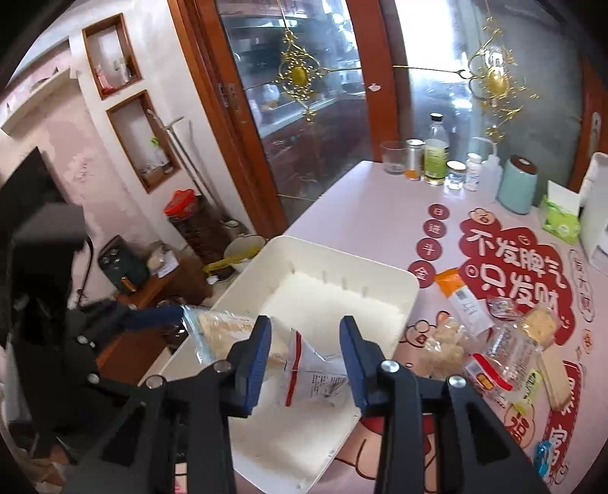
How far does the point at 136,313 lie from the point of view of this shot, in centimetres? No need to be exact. 15
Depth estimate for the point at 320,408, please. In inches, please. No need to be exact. 10
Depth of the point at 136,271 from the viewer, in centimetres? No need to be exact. 105
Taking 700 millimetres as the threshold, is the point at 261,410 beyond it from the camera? nope
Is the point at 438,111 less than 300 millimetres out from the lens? nope
